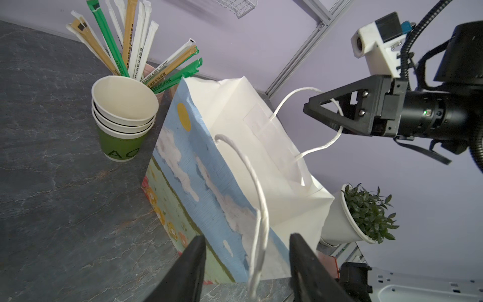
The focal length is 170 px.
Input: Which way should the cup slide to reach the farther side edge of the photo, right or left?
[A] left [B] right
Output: B
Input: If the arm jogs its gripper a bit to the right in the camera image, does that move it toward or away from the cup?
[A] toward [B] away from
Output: B
